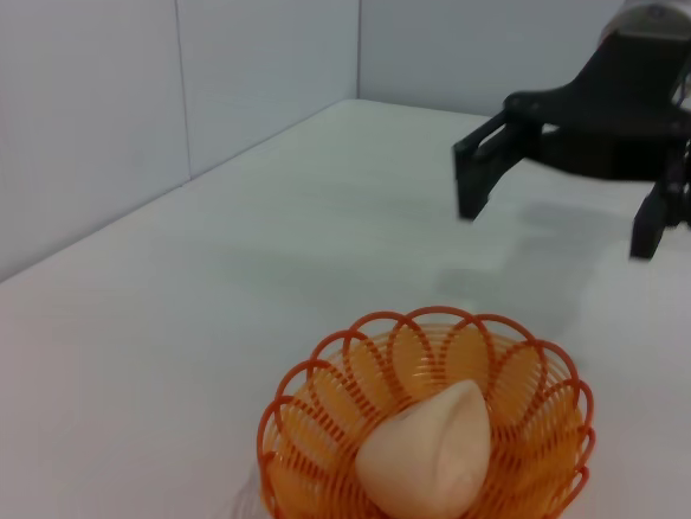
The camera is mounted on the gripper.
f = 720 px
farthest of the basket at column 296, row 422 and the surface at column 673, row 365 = the surface at column 673, row 365
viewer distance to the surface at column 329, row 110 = 0.951 m
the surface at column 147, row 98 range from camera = 0.629 m
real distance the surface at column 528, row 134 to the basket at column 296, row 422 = 0.187 m
